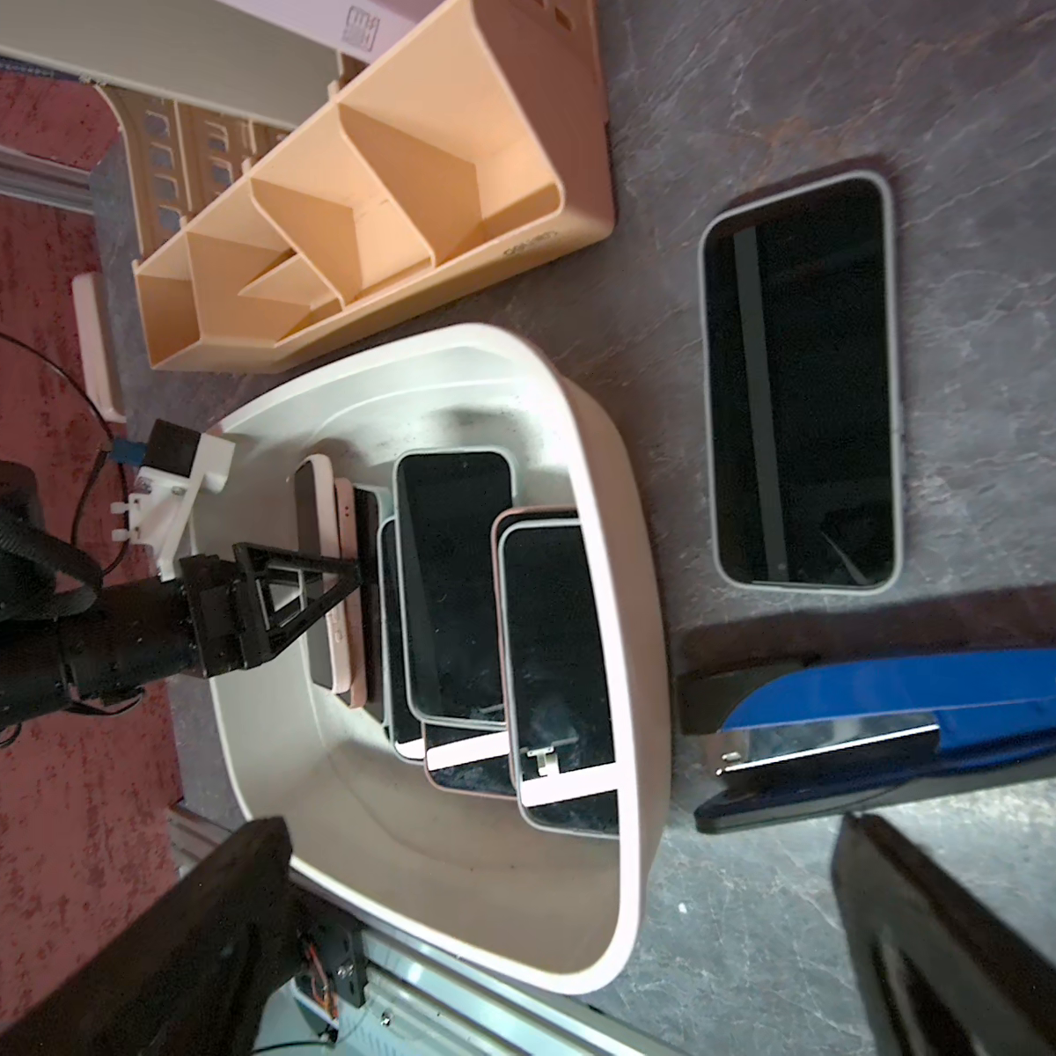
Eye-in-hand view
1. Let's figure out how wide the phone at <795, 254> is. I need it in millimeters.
around 73 mm
